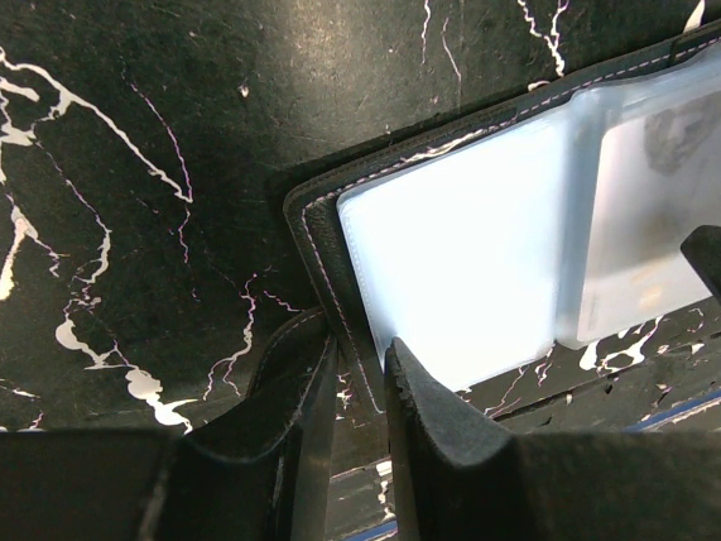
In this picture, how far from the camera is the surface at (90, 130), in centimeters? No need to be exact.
about 9 cm
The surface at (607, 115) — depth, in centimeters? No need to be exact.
about 12 cm
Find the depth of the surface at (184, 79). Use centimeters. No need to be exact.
about 9 cm
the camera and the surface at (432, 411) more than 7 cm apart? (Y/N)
Y
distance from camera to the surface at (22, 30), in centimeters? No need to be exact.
about 8 cm
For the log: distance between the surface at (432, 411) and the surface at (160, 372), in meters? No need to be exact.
about 0.08 m
